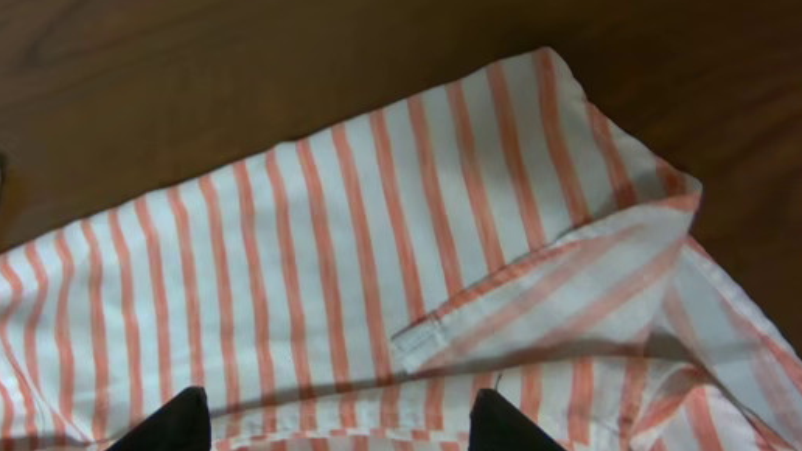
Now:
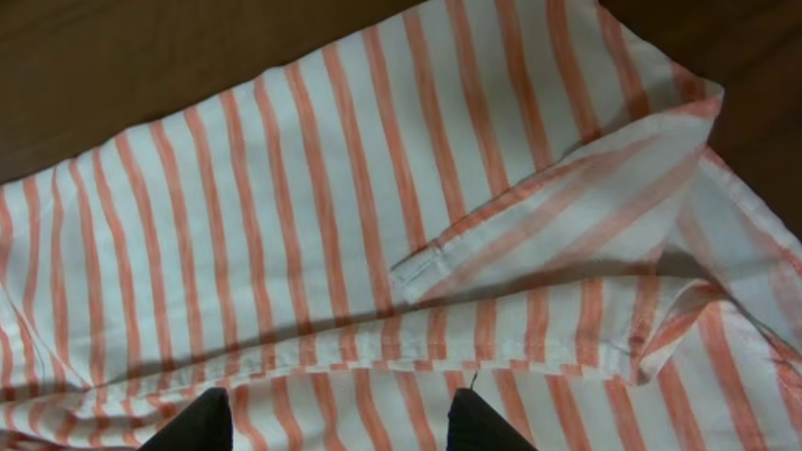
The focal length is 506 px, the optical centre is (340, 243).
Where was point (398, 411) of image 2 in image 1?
out of view
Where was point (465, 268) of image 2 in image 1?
[462, 340]
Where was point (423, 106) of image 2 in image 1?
[425, 185]
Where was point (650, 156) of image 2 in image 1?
[636, 243]
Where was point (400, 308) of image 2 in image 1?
[399, 377]
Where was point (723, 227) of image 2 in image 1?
[706, 312]
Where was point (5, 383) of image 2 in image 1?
[5, 434]
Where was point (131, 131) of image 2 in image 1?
[150, 195]
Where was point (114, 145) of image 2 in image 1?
[132, 206]
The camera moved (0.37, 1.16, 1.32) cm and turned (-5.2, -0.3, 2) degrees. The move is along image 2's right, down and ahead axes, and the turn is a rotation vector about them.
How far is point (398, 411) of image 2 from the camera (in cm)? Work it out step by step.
Same point in image 1: out of view, so can't triangulate
Depth ≈ 24.0 cm
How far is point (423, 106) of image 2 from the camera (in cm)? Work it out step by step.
Same point in image 1: (425, 185)
Lens distortion: small
Corrected for the turn = (425, 185) rotated by (5.2, 0.3, -2) degrees = (426, 135)
Shift in y = 135 - 106 = 29 px
Pixels from centre = 135 - 243 = -108 px
Depth = (focal length × move down - pixels from centre × move ahead) / shift = (506 × 1.16 - (-108) × 1.32) / 29 = (586.96 - (-142.56)) / 29 = 729.52 / 29 = 25.2 cm
